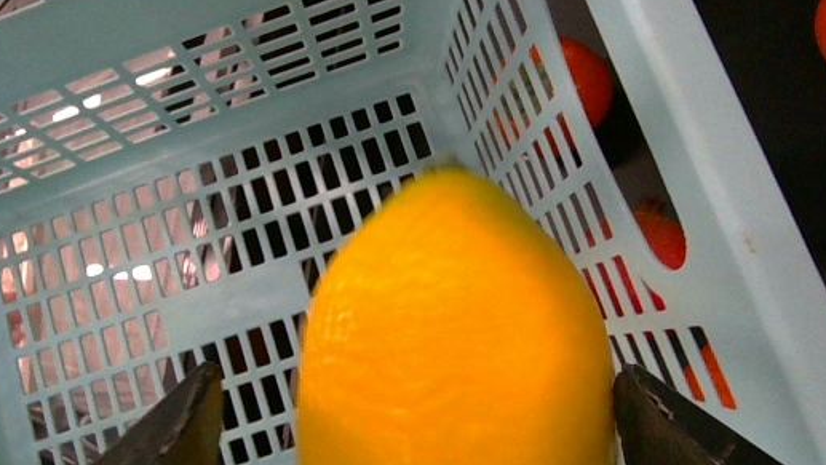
### Can you tell me the distance from the gripper's fingers to the pale blue basket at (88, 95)?
A: 1.120 m
B: 0.275 m
C: 0.701 m
D: 0.439 m
B

### Current distance from fingertips to the bright yellow lemon? Give it in m.
0.012 m

